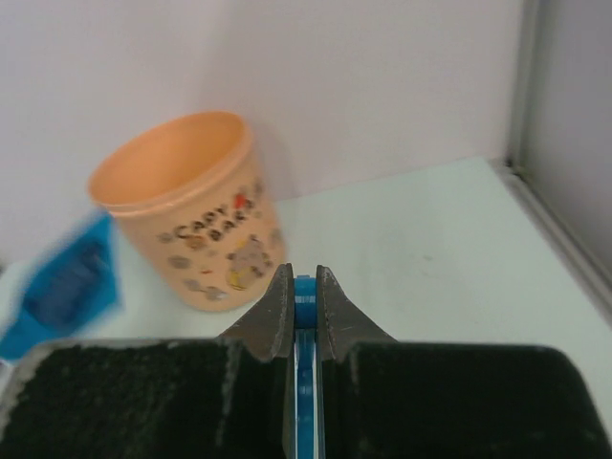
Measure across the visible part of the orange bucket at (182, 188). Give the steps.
True size: about 19.8 cm
Opposite edges: (147, 258), (256, 161)
Size in the image = sqrt((256 - 147)^2 + (258 - 161)^2) = 146 px
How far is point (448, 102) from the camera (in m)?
0.649
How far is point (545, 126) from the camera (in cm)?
61.3
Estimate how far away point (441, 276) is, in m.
0.542
